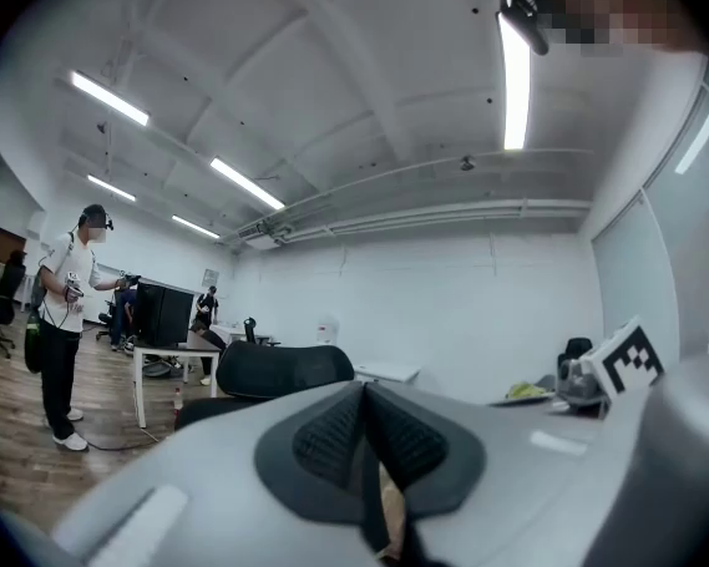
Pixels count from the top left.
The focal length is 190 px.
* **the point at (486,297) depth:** 216.8 centimetres
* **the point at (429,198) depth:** 279.4 centimetres
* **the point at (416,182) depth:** 279.4 centimetres
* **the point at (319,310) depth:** 341.4 centimetres
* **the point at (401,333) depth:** 257.9 centimetres
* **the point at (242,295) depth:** 493.5 centimetres
